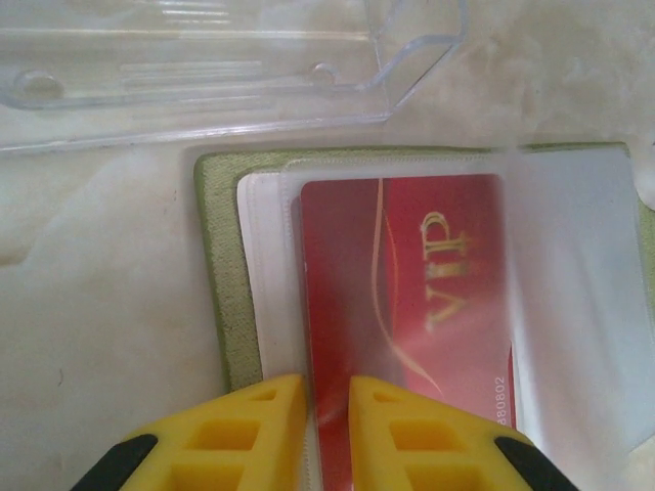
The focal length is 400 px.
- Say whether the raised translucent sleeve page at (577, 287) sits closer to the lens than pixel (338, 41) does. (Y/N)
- N.
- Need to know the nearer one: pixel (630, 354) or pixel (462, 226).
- Pixel (462, 226).
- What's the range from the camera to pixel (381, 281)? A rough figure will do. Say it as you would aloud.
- One hundred three millimetres.
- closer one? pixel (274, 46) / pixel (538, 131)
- Pixel (274, 46).
